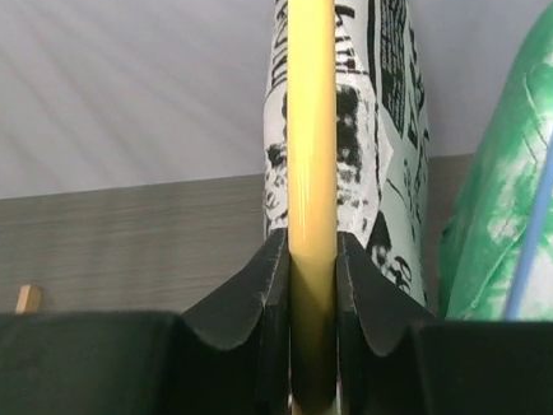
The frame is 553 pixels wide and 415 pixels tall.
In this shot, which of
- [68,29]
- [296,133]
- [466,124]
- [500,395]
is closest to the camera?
[500,395]

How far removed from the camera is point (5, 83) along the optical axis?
1.805 feet

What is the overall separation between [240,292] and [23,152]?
649mm

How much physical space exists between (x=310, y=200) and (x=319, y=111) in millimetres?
21

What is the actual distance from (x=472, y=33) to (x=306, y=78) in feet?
1.329

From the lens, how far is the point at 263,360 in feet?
0.230

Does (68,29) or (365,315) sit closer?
(365,315)

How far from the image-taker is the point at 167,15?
1.506 feet

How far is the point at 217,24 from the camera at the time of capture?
0.464 meters

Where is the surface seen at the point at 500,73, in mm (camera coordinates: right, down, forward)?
(234, -141, 496)

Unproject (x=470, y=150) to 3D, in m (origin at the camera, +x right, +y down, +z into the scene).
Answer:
(0.251, -0.073, 0.622)

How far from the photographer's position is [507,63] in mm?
482

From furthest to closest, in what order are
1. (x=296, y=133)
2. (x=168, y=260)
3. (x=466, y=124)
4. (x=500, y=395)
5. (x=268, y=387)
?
1. (x=168, y=260)
2. (x=466, y=124)
3. (x=296, y=133)
4. (x=268, y=387)
5. (x=500, y=395)

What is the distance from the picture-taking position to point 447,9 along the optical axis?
43.2cm

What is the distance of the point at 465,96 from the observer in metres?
0.532

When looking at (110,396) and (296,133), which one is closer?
(110,396)

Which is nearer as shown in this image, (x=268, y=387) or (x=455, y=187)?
(x=268, y=387)

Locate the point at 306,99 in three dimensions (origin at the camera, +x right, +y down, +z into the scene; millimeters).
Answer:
(7, -26, 118)

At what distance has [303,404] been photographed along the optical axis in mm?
112

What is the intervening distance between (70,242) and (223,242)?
21.3cm

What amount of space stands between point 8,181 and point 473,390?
79.2 cm

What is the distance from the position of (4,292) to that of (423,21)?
1.983 ft

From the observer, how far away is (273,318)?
84mm
